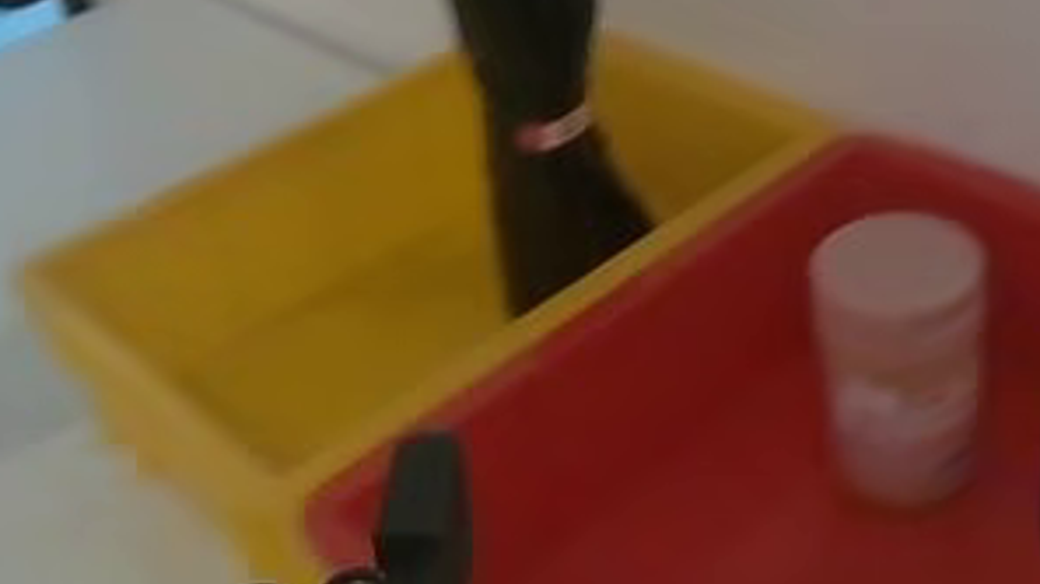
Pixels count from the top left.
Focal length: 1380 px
### Would you mind estimating how wide the pink-lidded jar near <894, 278> is?
(A) 19 centimeters
(B) 2 centimeters
(C) 9 centimeters
(D) 5 centimeters
(D) 5 centimeters

